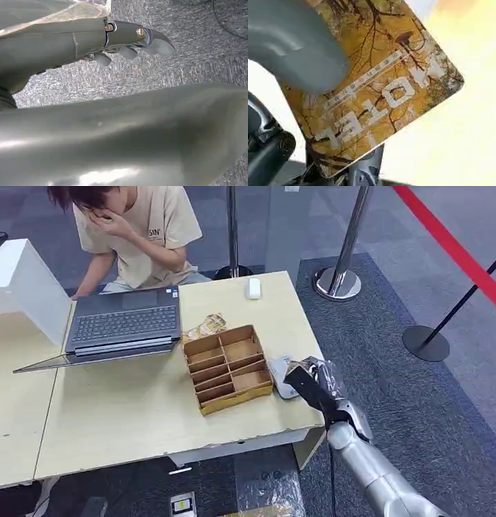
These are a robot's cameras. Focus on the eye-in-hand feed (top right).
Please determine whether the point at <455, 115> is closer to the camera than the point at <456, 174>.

Yes

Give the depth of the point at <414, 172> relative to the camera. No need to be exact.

0.38 m

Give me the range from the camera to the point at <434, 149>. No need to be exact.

0.37 m

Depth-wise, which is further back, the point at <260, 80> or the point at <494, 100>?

The point at <494, 100>

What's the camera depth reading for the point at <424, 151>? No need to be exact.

0.37 m

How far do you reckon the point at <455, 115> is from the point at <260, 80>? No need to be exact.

0.20 m

